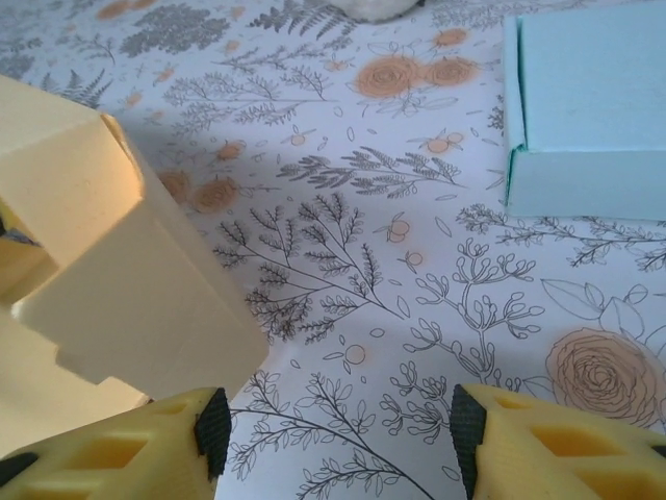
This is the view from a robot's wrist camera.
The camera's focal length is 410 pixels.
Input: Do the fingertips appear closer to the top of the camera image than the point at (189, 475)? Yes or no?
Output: yes
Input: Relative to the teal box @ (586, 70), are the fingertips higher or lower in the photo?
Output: lower
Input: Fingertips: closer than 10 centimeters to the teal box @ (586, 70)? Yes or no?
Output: no
